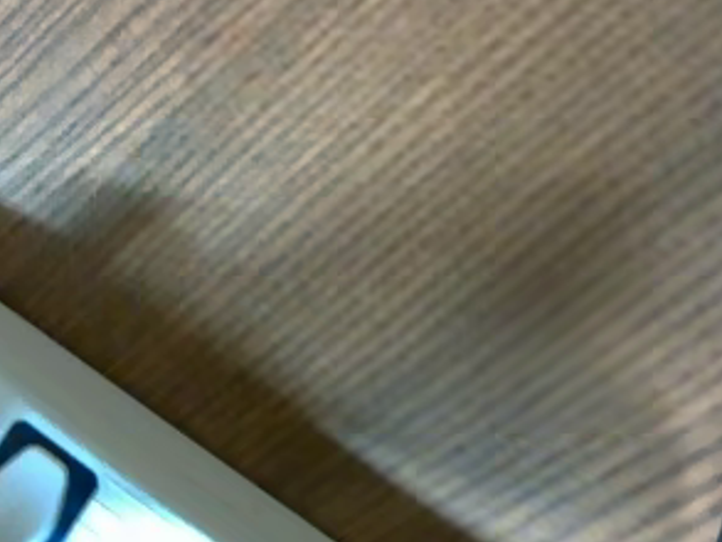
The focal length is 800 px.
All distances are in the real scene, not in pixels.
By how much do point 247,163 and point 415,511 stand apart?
0.181 feet

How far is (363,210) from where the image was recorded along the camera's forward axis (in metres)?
0.110

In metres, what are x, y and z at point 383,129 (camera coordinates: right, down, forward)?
(0.003, -0.019, 0.108)

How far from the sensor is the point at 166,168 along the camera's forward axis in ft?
0.383

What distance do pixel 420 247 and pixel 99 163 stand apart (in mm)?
50

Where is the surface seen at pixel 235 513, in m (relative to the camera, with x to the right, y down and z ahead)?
(-0.018, 0.034, 0.112)

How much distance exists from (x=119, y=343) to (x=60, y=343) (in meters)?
0.011

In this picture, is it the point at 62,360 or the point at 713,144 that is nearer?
the point at 713,144

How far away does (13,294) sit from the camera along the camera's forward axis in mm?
127

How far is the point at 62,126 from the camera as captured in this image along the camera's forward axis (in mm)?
120

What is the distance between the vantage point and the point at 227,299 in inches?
4.64

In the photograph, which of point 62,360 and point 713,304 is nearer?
point 713,304

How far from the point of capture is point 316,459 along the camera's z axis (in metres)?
0.119

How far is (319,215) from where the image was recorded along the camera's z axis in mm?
112

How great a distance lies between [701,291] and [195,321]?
7.0 centimetres

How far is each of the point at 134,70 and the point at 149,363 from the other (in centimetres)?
4.4

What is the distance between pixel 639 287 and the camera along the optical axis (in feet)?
0.338

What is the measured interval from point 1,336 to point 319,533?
0.184ft

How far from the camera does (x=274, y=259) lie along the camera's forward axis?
4.52 inches

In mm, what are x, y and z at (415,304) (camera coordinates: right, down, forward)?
(7, 5, 111)
